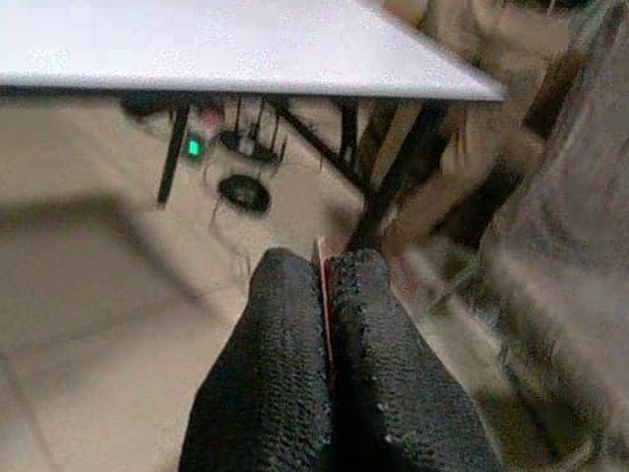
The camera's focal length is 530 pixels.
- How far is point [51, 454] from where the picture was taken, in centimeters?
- 84.4 cm
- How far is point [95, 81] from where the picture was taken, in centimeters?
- 35.1 cm
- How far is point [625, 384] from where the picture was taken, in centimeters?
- 87.0 cm
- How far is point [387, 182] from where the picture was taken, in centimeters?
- 86.1 cm
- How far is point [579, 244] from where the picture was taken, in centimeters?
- 113.5 cm
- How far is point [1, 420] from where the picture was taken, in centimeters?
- 84.9 cm
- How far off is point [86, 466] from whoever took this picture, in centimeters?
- 85.3 cm
